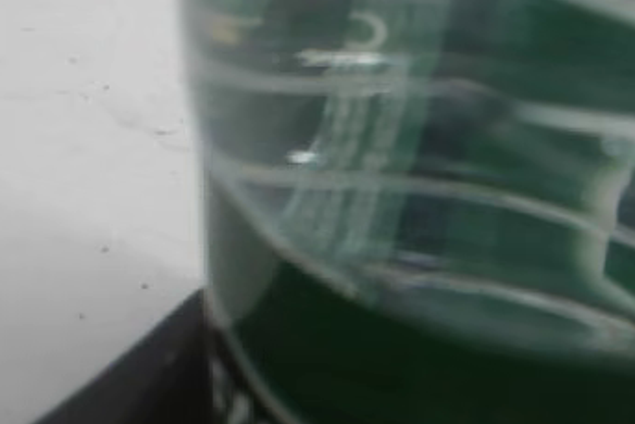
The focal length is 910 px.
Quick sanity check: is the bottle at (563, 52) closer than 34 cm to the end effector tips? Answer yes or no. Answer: yes
